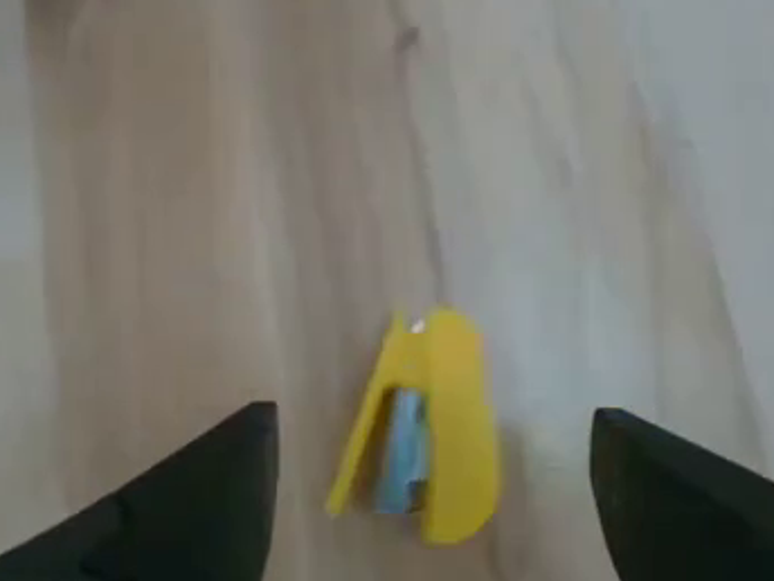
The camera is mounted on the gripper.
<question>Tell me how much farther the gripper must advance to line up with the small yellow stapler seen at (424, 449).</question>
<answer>approximately 1.6 centimeters</answer>
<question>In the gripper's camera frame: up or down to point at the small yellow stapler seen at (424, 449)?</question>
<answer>down</answer>
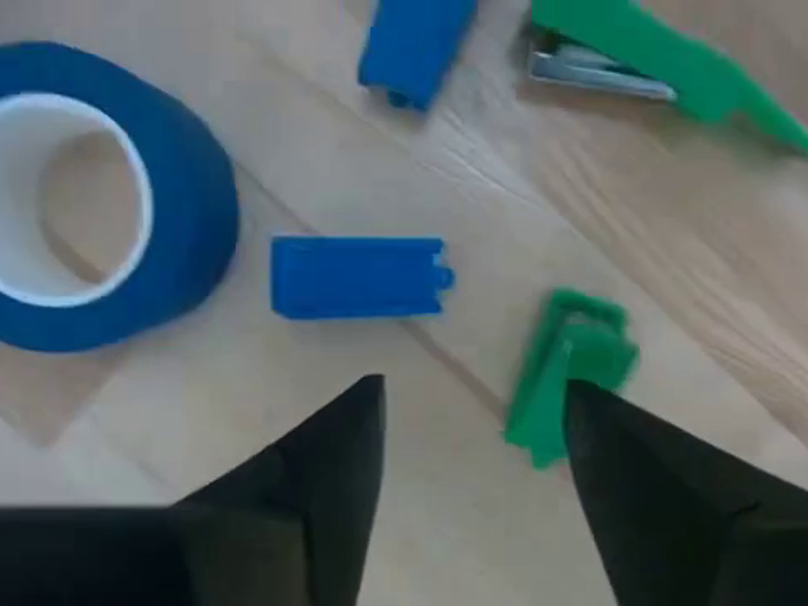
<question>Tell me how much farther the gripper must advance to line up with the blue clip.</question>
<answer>approximately 1.4 centimeters</answer>
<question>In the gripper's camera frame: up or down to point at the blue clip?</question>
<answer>up</answer>
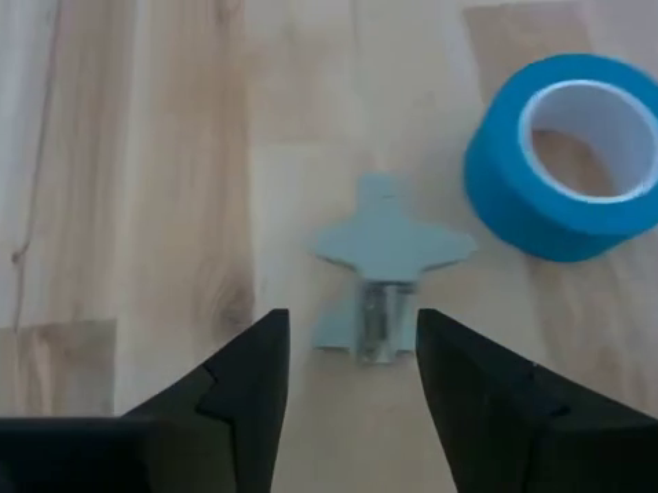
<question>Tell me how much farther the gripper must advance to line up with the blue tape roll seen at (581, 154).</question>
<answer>approximately 6.2 centimeters</answer>
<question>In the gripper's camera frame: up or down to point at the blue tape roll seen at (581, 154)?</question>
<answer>up</answer>
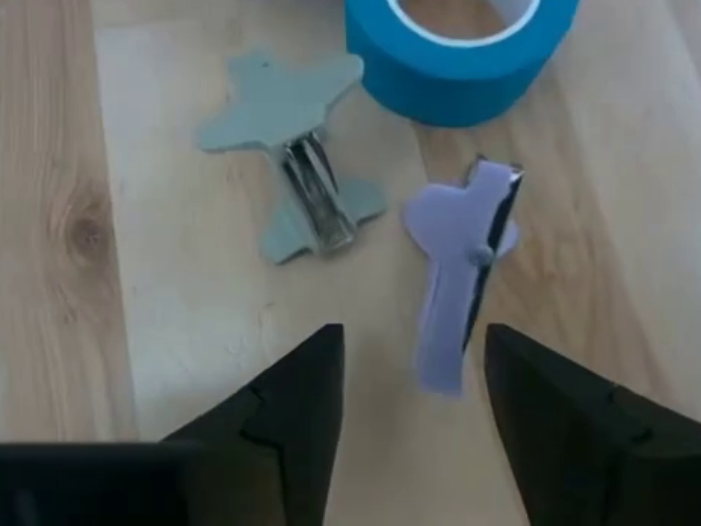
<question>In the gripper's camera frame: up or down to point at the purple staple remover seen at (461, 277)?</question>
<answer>up</answer>
